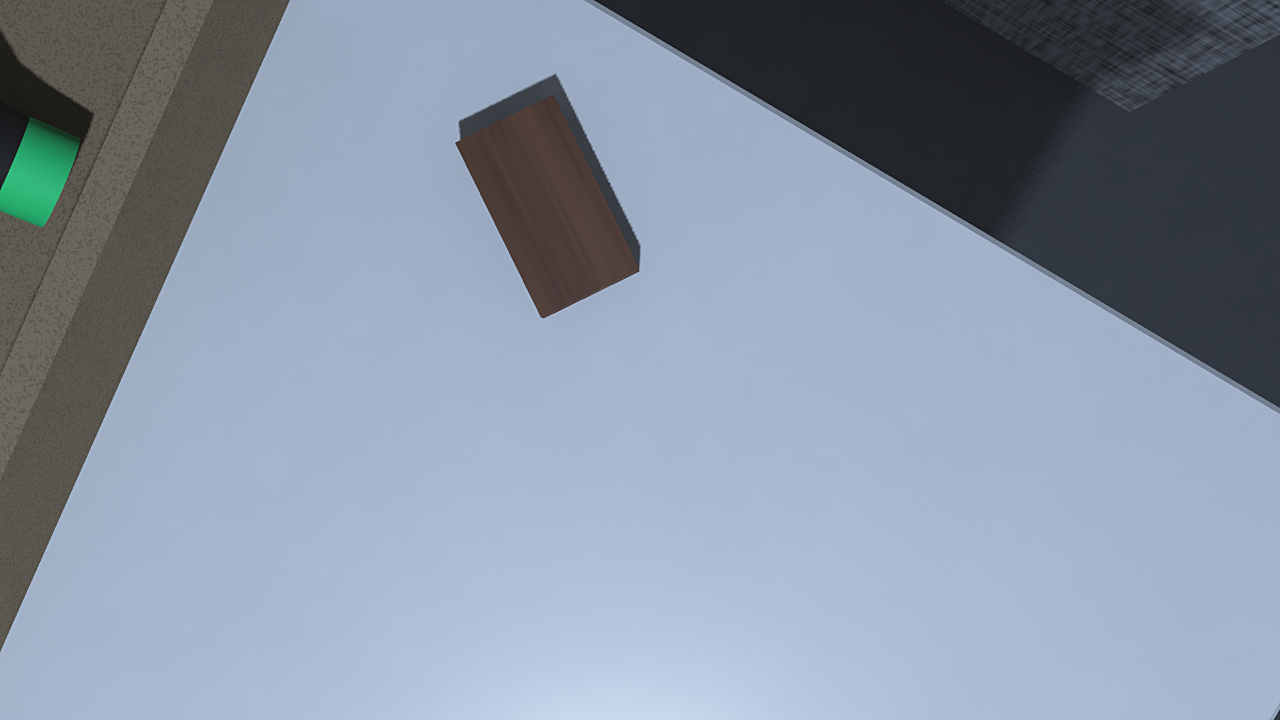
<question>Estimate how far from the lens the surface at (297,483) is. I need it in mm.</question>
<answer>Around 577 mm.</answer>
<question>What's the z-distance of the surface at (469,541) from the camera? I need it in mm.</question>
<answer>Around 577 mm.</answer>
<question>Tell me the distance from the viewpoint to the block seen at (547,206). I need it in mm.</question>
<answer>Around 560 mm.</answer>
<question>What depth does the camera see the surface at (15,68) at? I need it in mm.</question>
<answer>Around 574 mm.</answer>
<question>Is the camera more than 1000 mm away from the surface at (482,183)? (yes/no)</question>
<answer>No.</answer>
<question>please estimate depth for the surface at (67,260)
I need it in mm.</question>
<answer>Around 502 mm.</answer>
